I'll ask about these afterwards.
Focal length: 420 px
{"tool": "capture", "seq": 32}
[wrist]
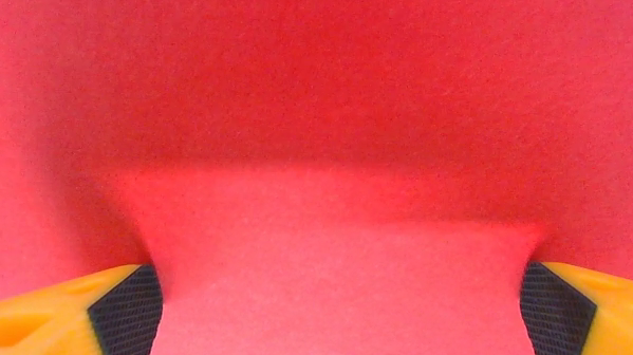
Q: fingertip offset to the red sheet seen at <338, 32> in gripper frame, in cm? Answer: 0.1 centimetres to the left, 5.6 centimetres up and 0.1 centimetres forward
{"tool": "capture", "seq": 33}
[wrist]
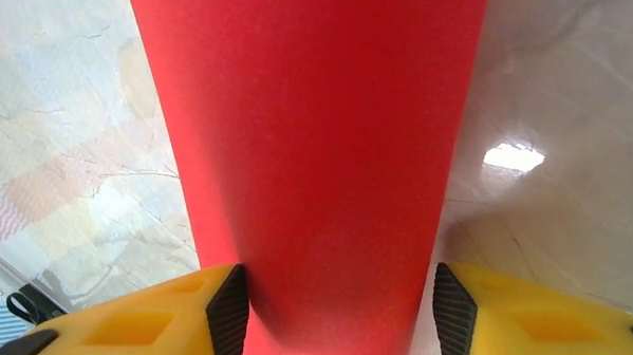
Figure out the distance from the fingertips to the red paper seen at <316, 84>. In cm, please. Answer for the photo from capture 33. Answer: 4.9 centimetres
